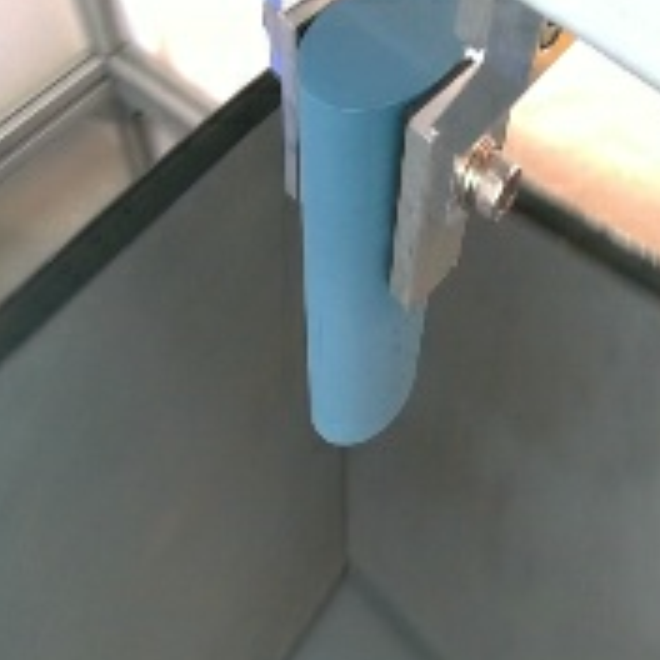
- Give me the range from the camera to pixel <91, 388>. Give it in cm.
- Depth: 31.1 cm.
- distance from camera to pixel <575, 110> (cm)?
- 41.2 cm from the camera.
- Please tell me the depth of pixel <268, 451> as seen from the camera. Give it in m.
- 0.363 m from the camera.
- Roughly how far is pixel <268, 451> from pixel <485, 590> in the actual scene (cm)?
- Roughly 14.3 cm.
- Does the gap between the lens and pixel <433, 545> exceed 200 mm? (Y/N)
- Y
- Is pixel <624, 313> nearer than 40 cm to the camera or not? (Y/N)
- Y
